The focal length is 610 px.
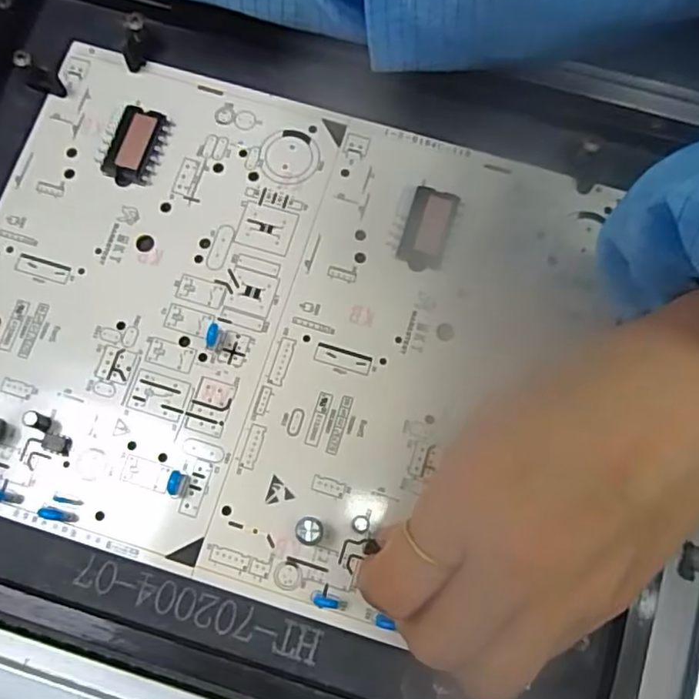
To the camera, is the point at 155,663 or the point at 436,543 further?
the point at 155,663

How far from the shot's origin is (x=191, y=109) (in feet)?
0.926

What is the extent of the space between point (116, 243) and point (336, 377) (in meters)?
0.109

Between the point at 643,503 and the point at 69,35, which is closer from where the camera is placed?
the point at 643,503

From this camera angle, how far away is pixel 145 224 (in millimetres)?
264

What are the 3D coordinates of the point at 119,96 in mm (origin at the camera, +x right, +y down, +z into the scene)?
(-103, -111, 284)

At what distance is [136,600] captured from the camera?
0.705 ft

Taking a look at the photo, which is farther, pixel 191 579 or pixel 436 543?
pixel 191 579

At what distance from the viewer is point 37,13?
0.294 metres

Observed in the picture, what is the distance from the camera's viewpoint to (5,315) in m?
0.248

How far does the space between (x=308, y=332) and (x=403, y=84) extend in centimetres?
12.6

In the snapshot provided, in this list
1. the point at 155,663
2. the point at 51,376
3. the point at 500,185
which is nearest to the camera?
the point at 155,663

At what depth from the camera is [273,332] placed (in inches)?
9.88

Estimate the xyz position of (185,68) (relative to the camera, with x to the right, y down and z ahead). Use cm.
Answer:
(-7.6, -12.6, 29.4)

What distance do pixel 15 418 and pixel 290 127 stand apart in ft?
0.558

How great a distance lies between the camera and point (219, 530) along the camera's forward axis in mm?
224

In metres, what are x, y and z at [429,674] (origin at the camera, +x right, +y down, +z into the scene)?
(0.029, 0.118, 0.209)

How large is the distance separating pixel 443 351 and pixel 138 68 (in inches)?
7.39

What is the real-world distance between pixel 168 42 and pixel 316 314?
0.148 meters

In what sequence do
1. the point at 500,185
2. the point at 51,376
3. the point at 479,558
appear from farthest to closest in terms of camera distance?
the point at 500,185
the point at 51,376
the point at 479,558

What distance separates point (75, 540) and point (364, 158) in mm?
199

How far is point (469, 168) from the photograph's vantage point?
0.279 meters

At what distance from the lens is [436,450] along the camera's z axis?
0.238m
